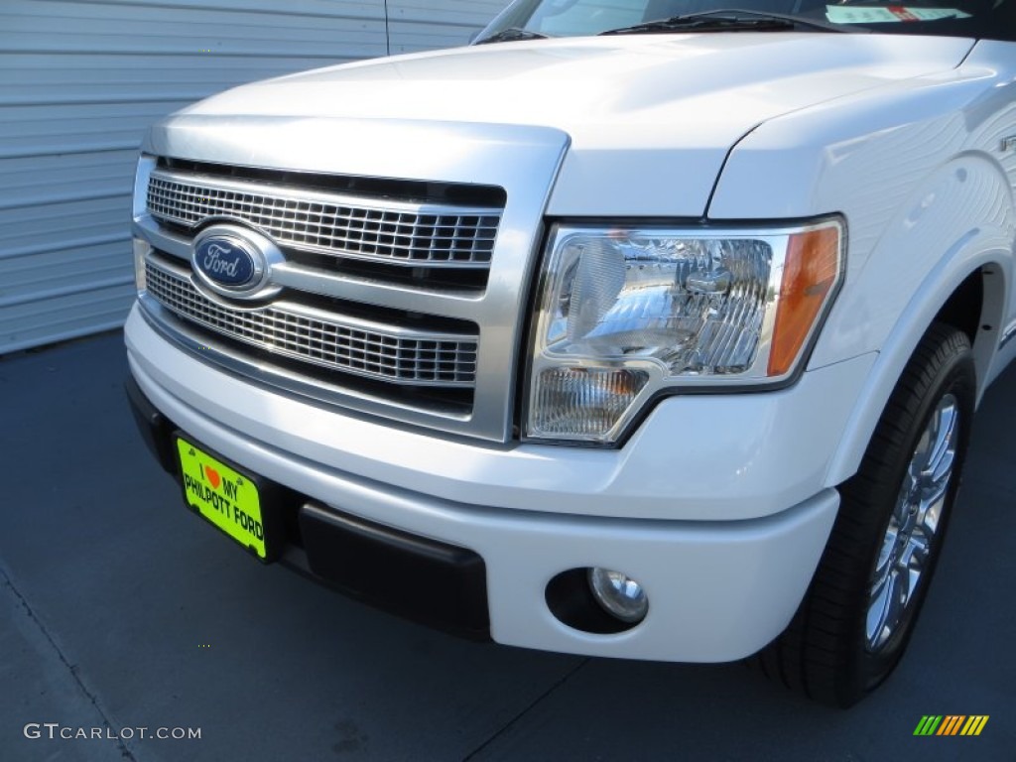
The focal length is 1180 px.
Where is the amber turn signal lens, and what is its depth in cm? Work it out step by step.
Pixel: (803, 292)
Edge pixels: (776, 375), (824, 227)
Size in pixels = √((824 − 776)² + (375 − 227)²) = 156 px
Actual size ≈ 24.4 cm
Depth = focal length × actual size / size in pixels = 1180 × 24.4 / 156 = 184.6 cm
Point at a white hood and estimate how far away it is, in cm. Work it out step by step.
Pixel: (607, 99)
Edge pixels: (187, 112), (967, 51)
Size in pixels = √((967 − 187)² + (112 − 51)²) = 782 px
Actual size ≈ 143.8 cm
Depth = focal length × actual size / size in pixels = 1180 × 143.8 / 782 = 217.0 cm
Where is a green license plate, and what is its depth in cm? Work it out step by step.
Pixel: (222, 497)
Edge pixels: (177, 437), (266, 557)
Size in pixels = √((266 − 177)² + (557 − 437)²) = 149 px
Actual size ≈ 29.9 cm
Depth = focal length × actual size / size in pixels = 1180 × 29.9 / 149 = 236.8 cm
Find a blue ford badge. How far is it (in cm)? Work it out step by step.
Pixel: (236, 261)
Edge pixels: (194, 247), (281, 287)
Size in pixels = √((281 − 194)² + (287 − 247)²) = 96 px
Actual size ≈ 17.9 cm
Depth = focal length × actual size / size in pixels = 1180 × 17.9 / 96 = 220.0 cm
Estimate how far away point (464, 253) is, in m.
1.938
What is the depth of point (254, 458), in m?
2.204
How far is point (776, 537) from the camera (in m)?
1.895
